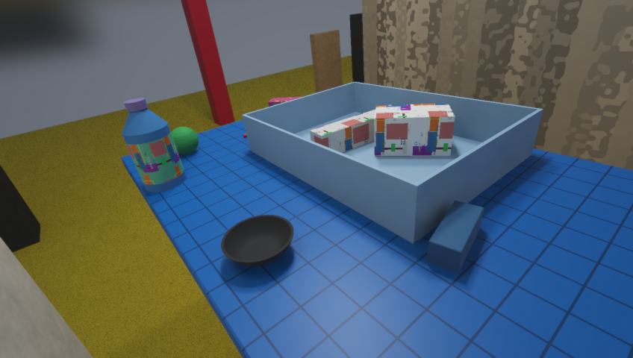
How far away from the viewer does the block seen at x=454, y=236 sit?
roughly 30.5 cm

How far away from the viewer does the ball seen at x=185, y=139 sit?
roughly 61.6 cm

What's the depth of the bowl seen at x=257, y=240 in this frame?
roughly 37.1 cm

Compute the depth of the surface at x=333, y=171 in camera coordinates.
roughly 41.7 cm

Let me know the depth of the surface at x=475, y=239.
roughly 33.9 cm

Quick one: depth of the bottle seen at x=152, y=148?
roughly 48.0 cm

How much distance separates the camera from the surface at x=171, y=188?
roughly 51.8 cm

